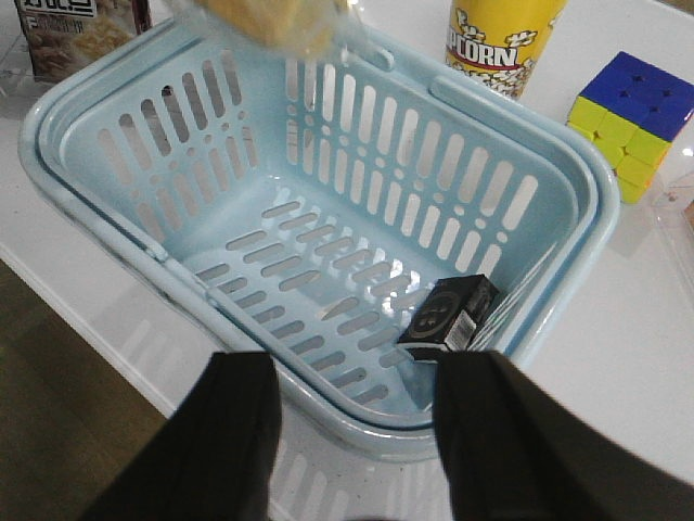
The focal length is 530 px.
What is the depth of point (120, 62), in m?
0.347
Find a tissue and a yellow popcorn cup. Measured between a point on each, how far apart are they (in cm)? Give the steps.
Tissue: at (450, 315), depth ~ 39.8 cm
Yellow popcorn cup: at (504, 33), depth ~ 49.0 cm
Offset across the image ~ 25.5 cm
Depth offset = 49.0 - 39.8 = 9.2 cm
Total distance = sqrt(offset across the image**2 + depth offset**2) = sqrt(25.5**2 + 9.2**2) = 27.1 cm
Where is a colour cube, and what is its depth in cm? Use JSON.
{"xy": [634, 114], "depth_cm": 47.4}
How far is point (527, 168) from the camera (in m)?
0.344
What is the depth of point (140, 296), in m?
0.465
